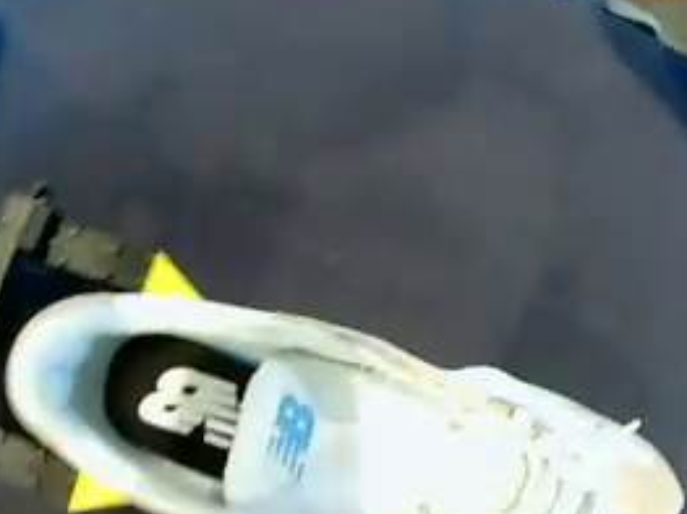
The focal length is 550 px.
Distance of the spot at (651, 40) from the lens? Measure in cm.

36.4 cm

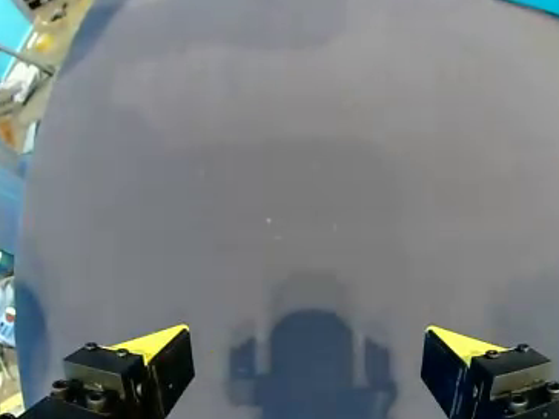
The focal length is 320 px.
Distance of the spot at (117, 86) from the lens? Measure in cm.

33.4 cm

